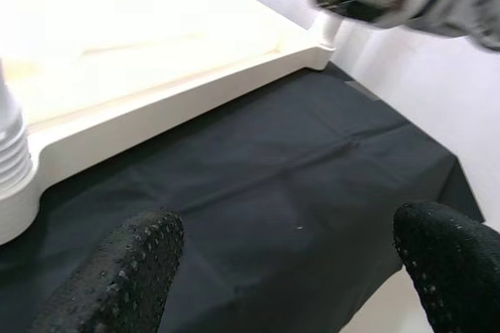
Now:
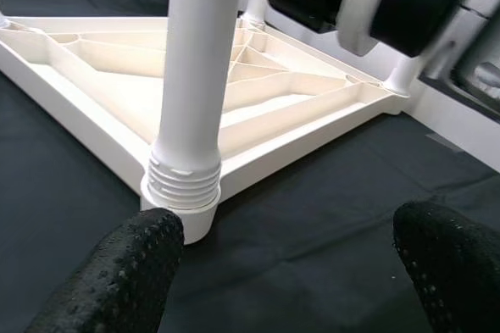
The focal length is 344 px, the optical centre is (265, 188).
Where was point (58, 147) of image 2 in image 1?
out of view
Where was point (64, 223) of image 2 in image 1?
out of view
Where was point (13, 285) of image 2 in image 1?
out of view
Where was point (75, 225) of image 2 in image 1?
out of view
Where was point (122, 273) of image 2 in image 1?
on the gripper
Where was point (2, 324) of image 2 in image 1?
out of view
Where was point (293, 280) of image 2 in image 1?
hidden
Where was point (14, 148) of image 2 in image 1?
out of view
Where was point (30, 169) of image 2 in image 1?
out of view
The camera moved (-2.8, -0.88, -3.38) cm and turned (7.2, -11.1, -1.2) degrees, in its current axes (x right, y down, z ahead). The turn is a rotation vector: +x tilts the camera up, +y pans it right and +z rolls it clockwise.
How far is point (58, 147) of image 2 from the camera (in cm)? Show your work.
In image 1: out of view, so can't triangulate
Depth by eye ≈ 26.2 cm
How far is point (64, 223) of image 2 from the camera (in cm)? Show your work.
In image 1: out of view, so can't triangulate
Depth by eye ≈ 21.0 cm
